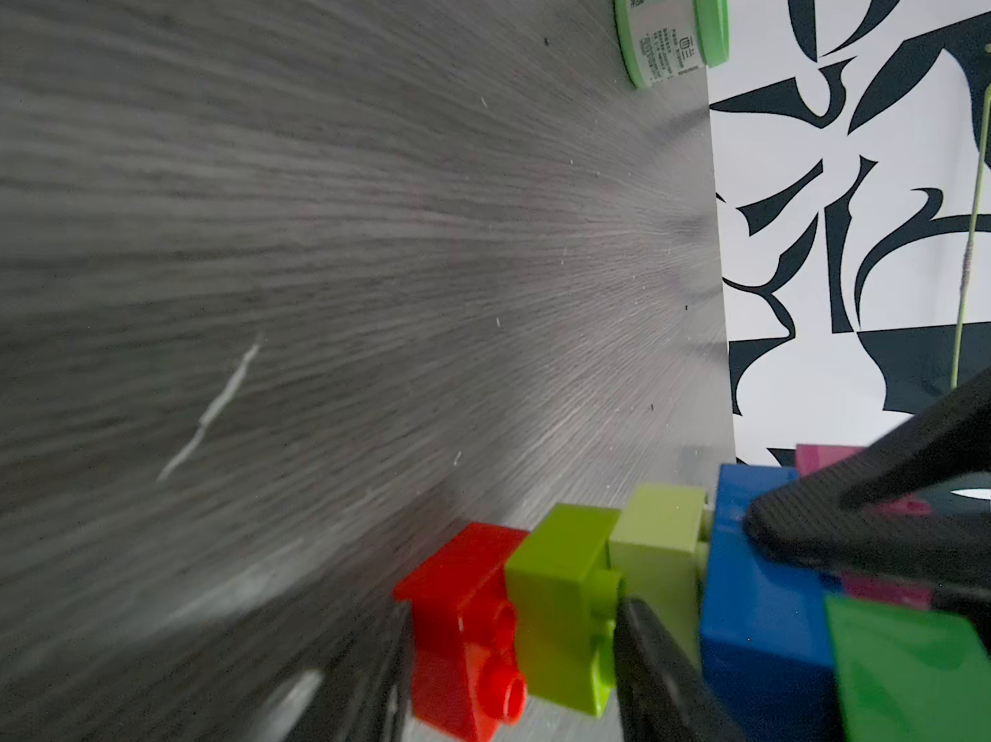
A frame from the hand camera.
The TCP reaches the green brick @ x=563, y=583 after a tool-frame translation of 0.5 inches to the right, 0.7 inches up and 0.1 inches back.
